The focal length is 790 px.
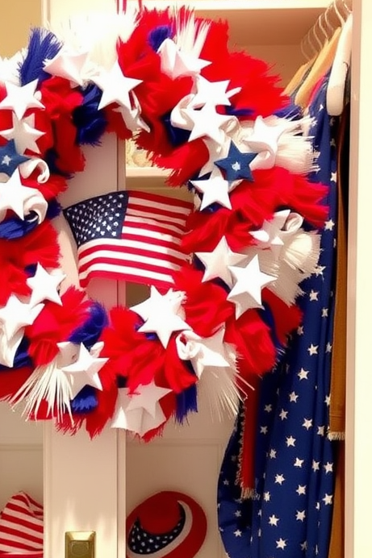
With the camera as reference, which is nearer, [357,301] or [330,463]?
[357,301]

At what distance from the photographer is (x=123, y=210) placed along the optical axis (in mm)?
1107

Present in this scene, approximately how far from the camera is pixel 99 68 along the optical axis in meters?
1.05

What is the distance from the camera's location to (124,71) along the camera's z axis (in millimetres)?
1055

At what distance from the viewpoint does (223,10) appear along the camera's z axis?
68.7 inches

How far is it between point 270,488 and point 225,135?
0.56 m

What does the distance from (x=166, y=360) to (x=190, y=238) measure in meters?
0.17

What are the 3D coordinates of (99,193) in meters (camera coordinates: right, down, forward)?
(-0.13, -0.13, 1.16)

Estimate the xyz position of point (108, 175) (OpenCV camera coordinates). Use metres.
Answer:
(-0.12, -0.15, 1.16)

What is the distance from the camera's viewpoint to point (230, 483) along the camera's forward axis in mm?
1469

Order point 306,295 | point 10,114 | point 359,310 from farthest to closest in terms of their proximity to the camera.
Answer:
point 306,295, point 10,114, point 359,310

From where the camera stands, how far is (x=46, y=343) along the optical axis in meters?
1.02

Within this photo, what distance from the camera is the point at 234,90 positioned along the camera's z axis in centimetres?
104

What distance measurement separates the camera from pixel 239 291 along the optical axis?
1.02 m

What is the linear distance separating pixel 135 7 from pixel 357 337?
1.84 ft

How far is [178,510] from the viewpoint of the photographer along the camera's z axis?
1545 millimetres

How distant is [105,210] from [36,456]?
1.32ft

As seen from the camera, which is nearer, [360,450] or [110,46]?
[360,450]

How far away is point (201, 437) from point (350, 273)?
0.70 metres

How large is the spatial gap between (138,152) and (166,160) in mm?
693

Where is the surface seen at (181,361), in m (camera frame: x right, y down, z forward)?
(-0.01, 0.11, 1.04)

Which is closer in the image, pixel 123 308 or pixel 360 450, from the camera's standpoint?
pixel 360 450

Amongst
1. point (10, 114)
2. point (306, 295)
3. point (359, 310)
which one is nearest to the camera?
point (359, 310)
